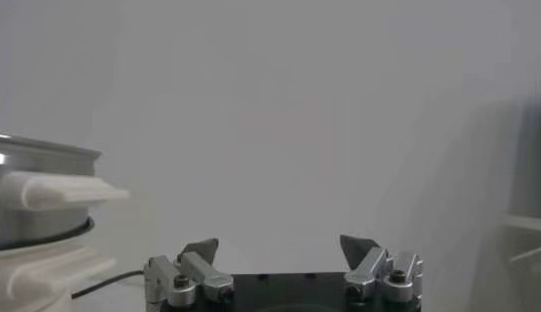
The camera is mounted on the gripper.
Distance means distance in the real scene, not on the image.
Going straight from the spot at pixel column 475, row 78 to the spot at pixel column 78, row 212 covers 66.6 centimeters.
Looking through the camera, the spot at pixel column 331, row 129 is about 60.2 centimeters away.
The estimated distance from the spot at pixel column 394, row 45 to the spot at pixel column 157, row 134 is 46.2 centimeters.
The distance of the spot at pixel column 331, row 129 from the spot at pixel column 2, row 218 is about 49.0 centimeters.
Between the spot at pixel column 2, row 218 and the spot at pixel column 475, row 78, the one that comes first in depth is the spot at pixel column 2, row 218.
The camera sees the spot at pixel column 496, row 214 at a depth of 59.6 centimeters.
Judging by eye, the spot at pixel column 78, row 212 is 29.6 centimeters from the camera.
